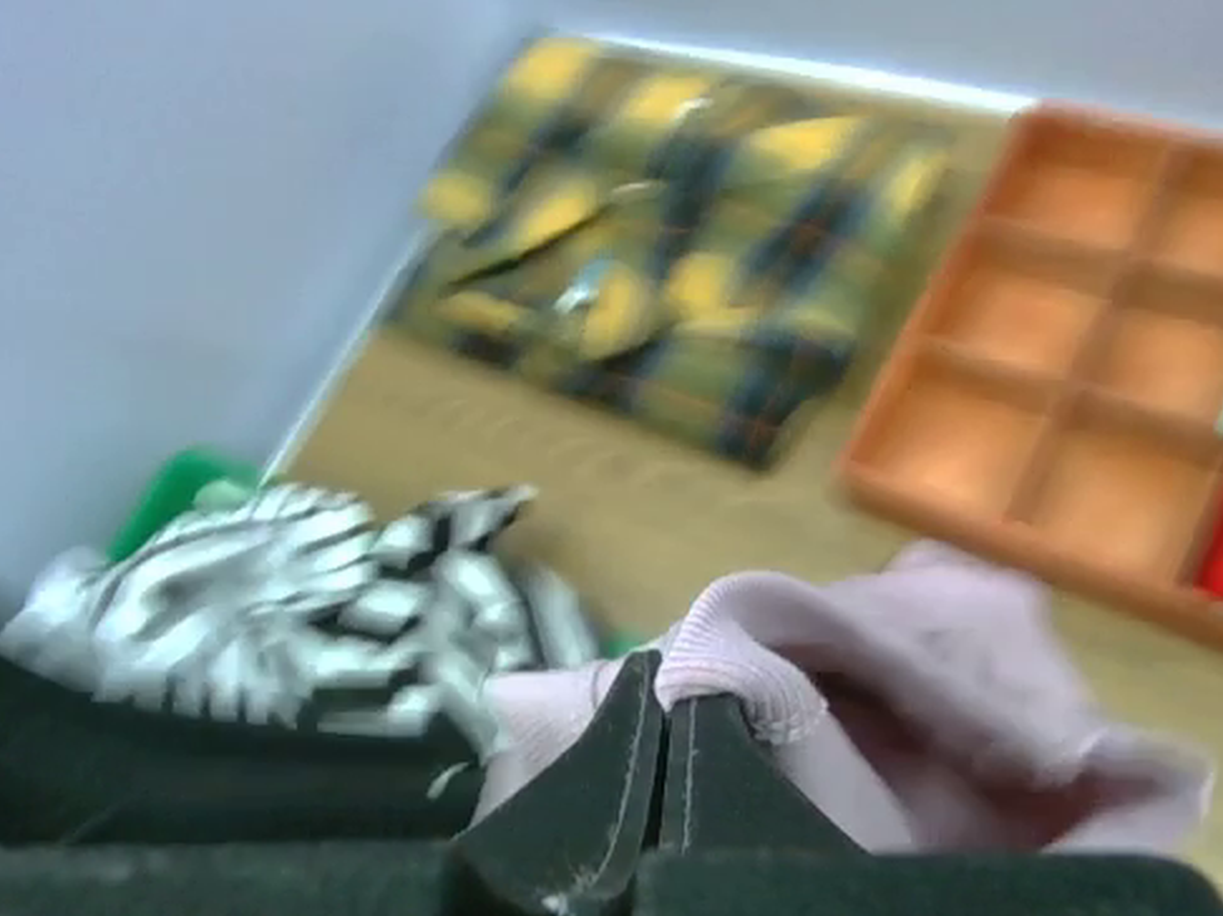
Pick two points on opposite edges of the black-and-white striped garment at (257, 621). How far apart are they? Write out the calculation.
Physical span ≈ 31.5 cm
Edge pixels: (8, 621), (590, 621)
Span in the image = 590 - 8 = 582 px
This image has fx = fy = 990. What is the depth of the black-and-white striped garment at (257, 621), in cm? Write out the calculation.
Distance = focal length * physical span / span in the image = 990 * 31.5 / 582 = 53.6 cm
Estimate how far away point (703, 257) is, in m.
0.600
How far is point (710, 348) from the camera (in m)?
0.582
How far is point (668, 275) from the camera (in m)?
0.600
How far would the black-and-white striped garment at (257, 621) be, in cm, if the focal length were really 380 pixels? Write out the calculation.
Distance = focal length * physical span / span in the image = 380 * 31.5 / 582 = 20.6 cm
